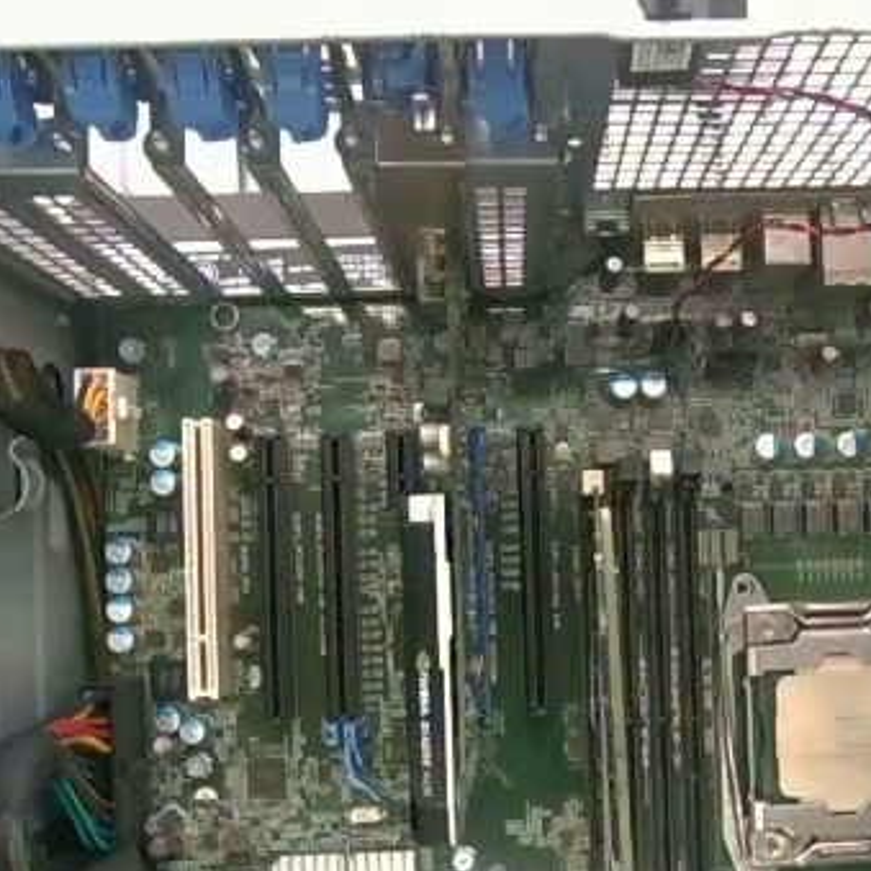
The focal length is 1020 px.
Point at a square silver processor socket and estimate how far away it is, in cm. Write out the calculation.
Pixel: (849, 733)
Endpoints: (831, 604), (847, 863)
Apparent size = √((847 − 831)² + (863 − 604)²) = 259 px
Physical size ≈ 8.3 cm
Depth = focal length × physical size ÷ apparent size = 1020 × 8.3 ÷ 259 = 32.7 cm
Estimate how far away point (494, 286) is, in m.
0.314
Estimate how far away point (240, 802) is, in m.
0.320
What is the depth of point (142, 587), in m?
0.318
